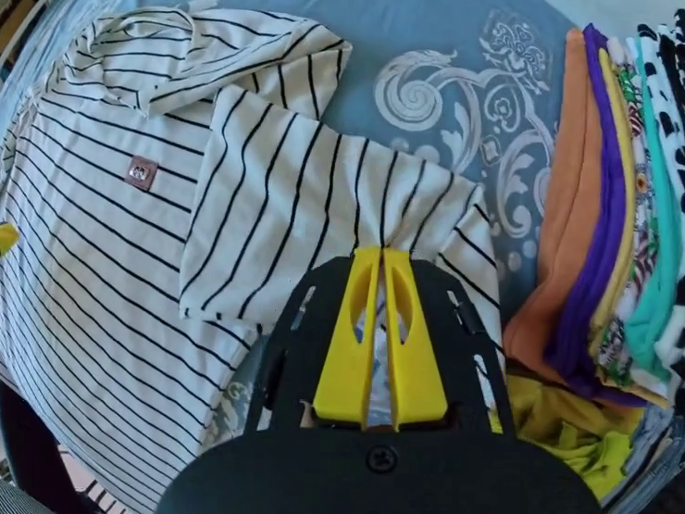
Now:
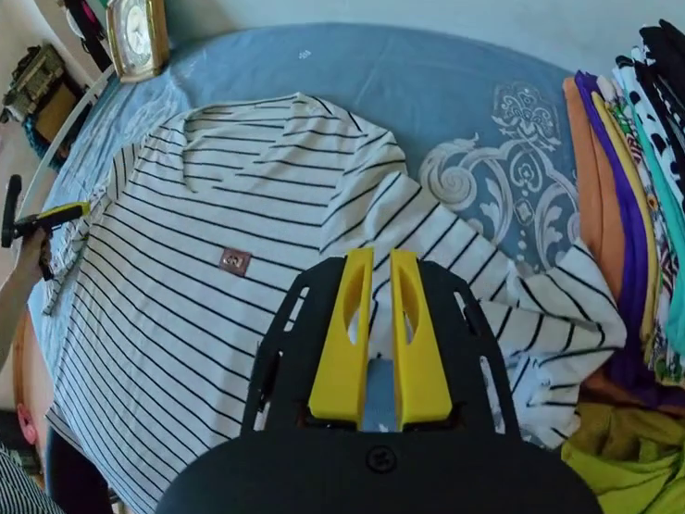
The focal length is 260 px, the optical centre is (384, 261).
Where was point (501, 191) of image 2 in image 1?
[469, 120]
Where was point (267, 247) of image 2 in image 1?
[179, 158]
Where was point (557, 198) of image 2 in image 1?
[531, 146]
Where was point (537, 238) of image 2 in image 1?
[499, 183]
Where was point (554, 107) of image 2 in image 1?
[551, 52]
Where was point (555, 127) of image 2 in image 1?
[547, 72]
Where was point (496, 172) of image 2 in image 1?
[469, 98]
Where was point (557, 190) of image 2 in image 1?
[533, 137]
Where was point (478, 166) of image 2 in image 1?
[449, 85]
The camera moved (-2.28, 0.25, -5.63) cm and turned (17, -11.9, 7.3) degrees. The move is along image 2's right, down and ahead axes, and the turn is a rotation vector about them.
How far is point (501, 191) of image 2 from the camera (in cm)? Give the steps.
Match in image 1: (469, 120)
Lens distortion: too large to triangulate
Depth by eye ≈ 36.1 cm
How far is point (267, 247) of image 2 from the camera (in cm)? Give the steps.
Match in image 1: (179, 158)
Lens distortion: too large to triangulate
Depth by eye ≈ 36.0 cm
